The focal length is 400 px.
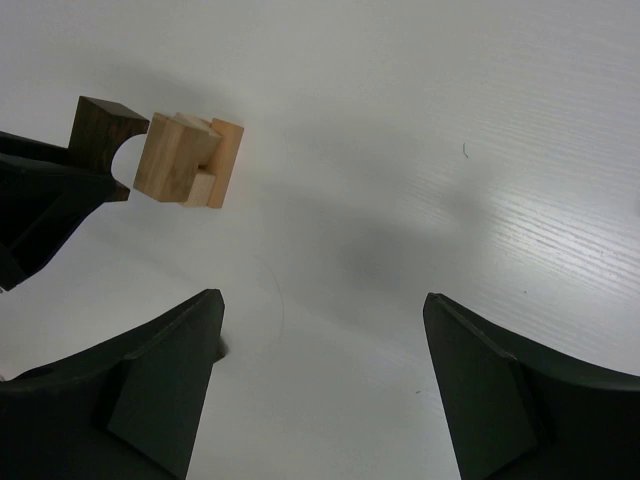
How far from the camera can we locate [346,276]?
0.323 m

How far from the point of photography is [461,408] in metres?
0.107

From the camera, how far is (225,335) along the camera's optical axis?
1.202ft

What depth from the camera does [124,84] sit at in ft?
1.234

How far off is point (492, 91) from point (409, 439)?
27.5 centimetres

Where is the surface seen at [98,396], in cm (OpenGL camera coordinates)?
(-4.1, -2.7, -7.0)

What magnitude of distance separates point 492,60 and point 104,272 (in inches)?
15.96

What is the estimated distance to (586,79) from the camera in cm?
25.7

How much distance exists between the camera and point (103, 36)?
0.379 m

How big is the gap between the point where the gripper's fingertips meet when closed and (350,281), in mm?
175

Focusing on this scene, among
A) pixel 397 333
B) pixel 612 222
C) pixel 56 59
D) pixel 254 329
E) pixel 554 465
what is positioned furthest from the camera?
pixel 56 59

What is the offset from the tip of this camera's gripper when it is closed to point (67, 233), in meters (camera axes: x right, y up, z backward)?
(-0.147, 0.028, -0.075)

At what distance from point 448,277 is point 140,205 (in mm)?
295

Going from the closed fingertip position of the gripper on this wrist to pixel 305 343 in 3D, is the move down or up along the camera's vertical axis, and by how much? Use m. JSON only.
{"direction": "down", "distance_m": 0.064}

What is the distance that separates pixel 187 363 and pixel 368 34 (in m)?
0.279

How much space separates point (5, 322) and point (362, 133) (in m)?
0.476

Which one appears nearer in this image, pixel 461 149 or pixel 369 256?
pixel 461 149

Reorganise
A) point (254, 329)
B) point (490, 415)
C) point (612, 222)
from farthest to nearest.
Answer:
point (254, 329), point (612, 222), point (490, 415)

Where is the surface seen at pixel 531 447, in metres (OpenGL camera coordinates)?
(0.037, -0.037, -0.071)

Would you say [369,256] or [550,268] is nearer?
[550,268]

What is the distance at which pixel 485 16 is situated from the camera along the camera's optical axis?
0.893 ft

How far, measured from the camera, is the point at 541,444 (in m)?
0.068

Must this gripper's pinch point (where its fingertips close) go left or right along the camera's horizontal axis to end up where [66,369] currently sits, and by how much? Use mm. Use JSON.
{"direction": "left", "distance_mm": 48}

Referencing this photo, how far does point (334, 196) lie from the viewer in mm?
320

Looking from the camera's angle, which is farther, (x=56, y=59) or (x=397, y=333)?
(x=56, y=59)

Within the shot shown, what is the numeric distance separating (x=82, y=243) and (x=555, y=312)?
446 millimetres

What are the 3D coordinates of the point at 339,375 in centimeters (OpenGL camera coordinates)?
(1.0, -11.1, -33.3)
